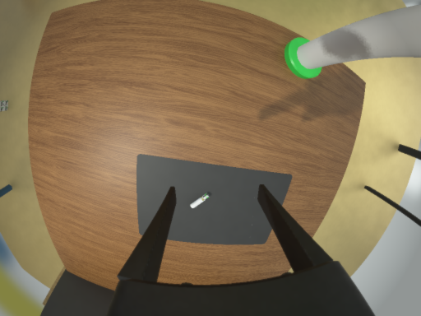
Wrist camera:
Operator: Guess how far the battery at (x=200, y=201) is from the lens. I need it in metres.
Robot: 0.33
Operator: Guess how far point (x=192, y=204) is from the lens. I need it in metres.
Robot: 0.33
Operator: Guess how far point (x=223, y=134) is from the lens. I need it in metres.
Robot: 0.30
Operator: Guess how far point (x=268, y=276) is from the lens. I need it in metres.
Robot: 0.46
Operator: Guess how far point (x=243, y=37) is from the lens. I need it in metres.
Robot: 0.25
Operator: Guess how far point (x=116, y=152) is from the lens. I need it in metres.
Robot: 0.30
